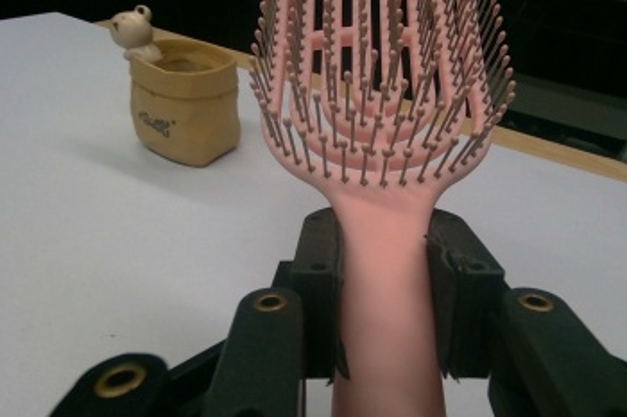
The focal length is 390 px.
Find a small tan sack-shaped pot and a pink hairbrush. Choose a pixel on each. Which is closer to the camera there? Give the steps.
Small tan sack-shaped pot: at (183, 86), depth ≈ 26.8 cm
Pink hairbrush: at (395, 126), depth ≈ 9.2 cm
Depths: 9.2 < 26.8
Closer to the camera: pink hairbrush
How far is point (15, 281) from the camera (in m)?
0.209
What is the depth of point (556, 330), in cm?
6.2
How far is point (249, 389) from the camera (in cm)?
5.0
